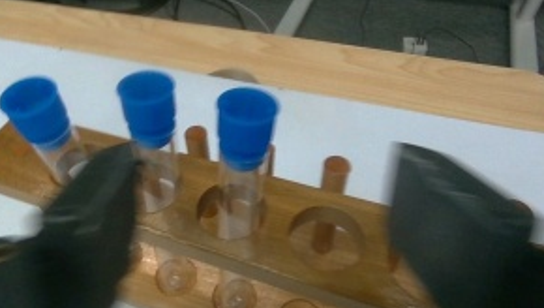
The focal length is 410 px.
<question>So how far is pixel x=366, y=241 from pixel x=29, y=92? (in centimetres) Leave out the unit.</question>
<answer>11.0</answer>
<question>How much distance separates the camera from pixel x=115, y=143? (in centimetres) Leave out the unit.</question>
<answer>14.8</answer>
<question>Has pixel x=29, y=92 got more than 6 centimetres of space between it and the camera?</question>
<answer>yes</answer>
